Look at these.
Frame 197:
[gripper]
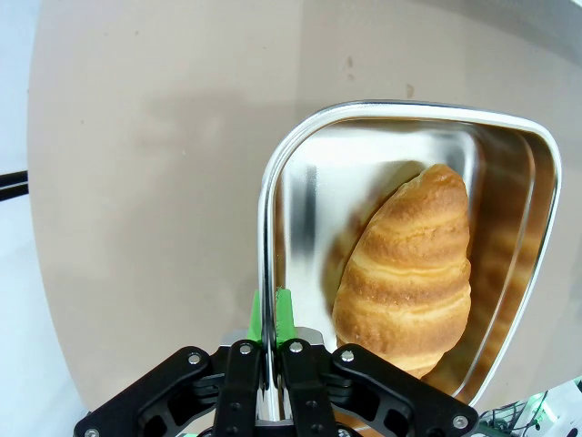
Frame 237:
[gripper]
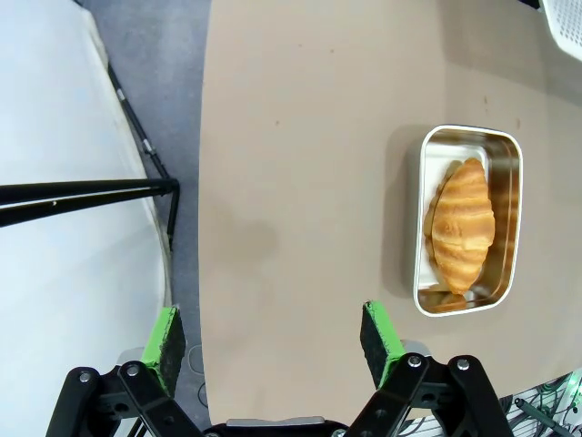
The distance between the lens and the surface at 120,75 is forty-two inches.
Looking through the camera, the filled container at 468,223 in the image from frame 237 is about eleven inches away.
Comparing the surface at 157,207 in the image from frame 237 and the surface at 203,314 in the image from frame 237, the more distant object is the surface at 157,207 in the image from frame 237.
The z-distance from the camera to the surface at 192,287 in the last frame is forty-eight inches.
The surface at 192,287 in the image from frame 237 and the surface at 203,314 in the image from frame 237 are thirty-six inches apart.
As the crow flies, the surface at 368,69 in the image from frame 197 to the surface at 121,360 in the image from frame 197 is fifteen inches.
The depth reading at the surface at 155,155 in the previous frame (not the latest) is eleven inches.
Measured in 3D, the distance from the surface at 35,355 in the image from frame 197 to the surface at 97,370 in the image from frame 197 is twenty-two inches.
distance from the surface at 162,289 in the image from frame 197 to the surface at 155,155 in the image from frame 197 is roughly five inches
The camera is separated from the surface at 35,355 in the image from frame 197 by twenty-five inches.
